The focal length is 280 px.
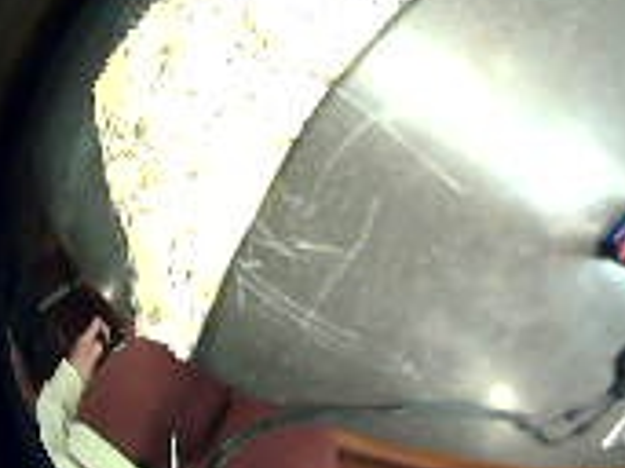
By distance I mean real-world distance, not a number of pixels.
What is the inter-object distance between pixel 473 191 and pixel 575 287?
145 millimetres

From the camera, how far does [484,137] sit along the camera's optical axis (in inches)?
7.50

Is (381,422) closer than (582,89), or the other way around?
(582,89)

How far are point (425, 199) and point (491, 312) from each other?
12.0 cm

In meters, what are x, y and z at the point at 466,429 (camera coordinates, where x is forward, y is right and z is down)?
(0.221, 0.146, 0.215)

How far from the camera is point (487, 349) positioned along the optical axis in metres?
0.207

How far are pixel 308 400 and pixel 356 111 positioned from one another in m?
0.270

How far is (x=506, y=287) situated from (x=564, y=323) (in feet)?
0.277

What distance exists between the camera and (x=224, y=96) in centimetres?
22.4

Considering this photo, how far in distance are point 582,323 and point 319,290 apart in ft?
0.879

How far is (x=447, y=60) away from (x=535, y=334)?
0.882ft

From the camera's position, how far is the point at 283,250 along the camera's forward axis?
0.248m

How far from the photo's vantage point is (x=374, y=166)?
219mm

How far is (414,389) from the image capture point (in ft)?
0.757

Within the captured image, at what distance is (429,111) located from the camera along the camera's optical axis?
0.661 feet

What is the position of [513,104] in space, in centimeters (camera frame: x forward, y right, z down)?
(17.9, 15.3, -11.8)

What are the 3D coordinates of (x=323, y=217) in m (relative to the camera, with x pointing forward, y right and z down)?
(0.236, 0.009, -0.013)

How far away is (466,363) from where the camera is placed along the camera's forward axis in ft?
0.703

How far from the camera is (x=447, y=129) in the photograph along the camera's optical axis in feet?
0.652
